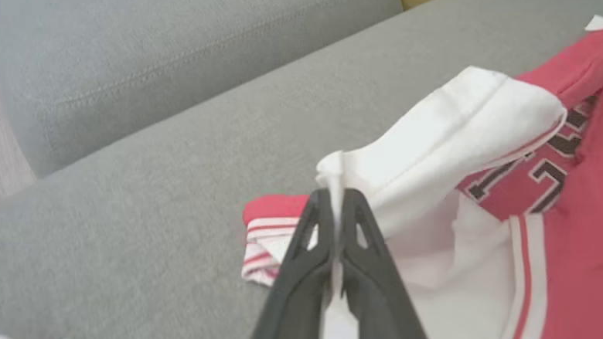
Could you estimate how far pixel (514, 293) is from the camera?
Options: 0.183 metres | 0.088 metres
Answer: 0.183 metres
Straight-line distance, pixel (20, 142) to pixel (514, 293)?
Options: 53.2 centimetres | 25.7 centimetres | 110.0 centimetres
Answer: 53.2 centimetres
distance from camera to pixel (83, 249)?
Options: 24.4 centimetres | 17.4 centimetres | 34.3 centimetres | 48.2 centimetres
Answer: 24.4 centimetres
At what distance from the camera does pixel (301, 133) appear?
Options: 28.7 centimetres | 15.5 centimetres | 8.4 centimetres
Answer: 28.7 centimetres
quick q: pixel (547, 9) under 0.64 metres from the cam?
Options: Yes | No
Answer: Yes
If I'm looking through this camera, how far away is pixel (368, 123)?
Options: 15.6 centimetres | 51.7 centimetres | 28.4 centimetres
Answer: 28.4 centimetres
